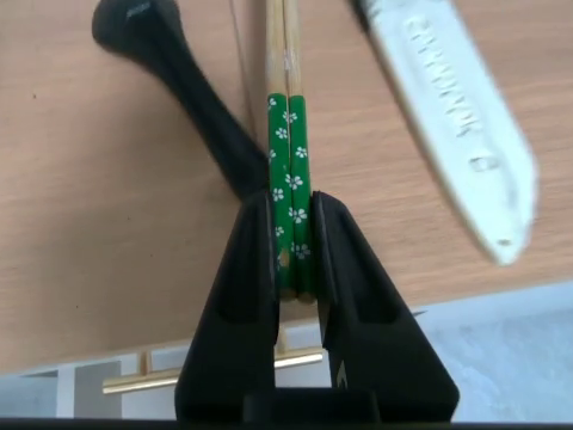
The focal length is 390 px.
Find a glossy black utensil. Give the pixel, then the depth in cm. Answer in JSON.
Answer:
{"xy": [182, 72], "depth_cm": 17.6}

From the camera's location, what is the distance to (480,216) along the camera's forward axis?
16.5 centimetres

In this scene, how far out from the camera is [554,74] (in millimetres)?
197

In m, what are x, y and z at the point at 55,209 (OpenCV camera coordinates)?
(-0.104, -0.002, 0.169)

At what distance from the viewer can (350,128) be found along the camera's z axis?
0.611 ft

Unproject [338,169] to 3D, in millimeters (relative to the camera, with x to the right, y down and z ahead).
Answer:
(23, -21, 180)

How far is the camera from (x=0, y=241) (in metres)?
0.163

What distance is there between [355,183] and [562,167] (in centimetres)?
9.4

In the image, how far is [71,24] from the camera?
7.85 inches

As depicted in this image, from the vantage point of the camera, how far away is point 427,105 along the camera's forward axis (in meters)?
0.182

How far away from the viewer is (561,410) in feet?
2.848

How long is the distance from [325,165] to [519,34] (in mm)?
125

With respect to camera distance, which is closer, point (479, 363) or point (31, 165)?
point (31, 165)

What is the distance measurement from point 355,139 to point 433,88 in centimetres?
4.3

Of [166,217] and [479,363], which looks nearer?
[166,217]

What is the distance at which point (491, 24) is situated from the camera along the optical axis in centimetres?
20.6

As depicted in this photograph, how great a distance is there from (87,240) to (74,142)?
4.9cm
